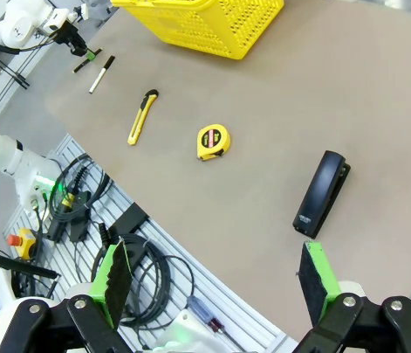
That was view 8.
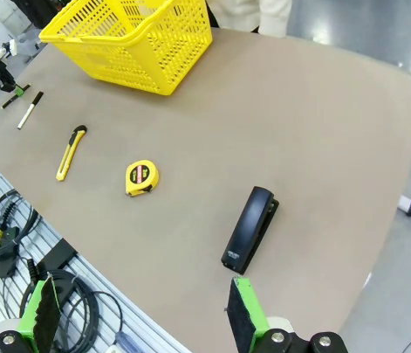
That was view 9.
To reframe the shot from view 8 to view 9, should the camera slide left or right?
Right

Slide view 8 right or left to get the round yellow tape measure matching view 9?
Left

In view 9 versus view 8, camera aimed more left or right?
Right

